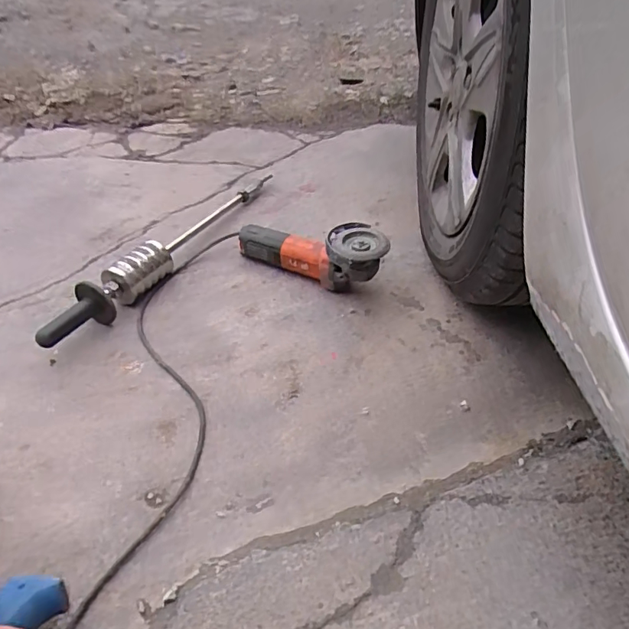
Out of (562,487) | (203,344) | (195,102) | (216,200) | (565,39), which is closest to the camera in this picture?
(565,39)

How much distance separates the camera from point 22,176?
1.180m

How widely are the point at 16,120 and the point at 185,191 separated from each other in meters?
0.796

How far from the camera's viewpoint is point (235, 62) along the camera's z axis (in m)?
1.699

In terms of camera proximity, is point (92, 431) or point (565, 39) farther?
point (92, 431)

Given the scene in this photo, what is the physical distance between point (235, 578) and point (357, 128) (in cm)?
112.2

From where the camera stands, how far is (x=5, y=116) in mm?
1526

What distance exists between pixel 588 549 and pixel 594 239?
1.162 ft

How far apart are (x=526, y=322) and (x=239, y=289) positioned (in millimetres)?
460

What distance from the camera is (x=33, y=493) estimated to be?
0.582 metres

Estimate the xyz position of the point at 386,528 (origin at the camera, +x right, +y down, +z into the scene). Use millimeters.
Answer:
(75, 225, 526)

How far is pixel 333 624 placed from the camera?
0.460 meters

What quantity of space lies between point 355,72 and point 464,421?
1206 millimetres

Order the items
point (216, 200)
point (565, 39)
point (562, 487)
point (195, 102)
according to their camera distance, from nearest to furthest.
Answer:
point (565, 39) < point (562, 487) < point (216, 200) < point (195, 102)

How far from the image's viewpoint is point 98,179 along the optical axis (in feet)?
3.725

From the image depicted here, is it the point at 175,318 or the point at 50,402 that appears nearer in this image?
the point at 50,402

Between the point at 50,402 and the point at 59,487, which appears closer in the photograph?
the point at 59,487

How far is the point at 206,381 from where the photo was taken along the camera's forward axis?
0.704m

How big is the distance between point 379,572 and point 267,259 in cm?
53.7

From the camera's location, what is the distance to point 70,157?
4.003 ft

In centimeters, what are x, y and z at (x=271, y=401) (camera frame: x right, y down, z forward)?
(-5.8, 11.7, 67.7)

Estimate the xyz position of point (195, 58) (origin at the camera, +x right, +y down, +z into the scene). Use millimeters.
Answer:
(-434, -933, 1824)

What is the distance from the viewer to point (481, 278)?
622 millimetres
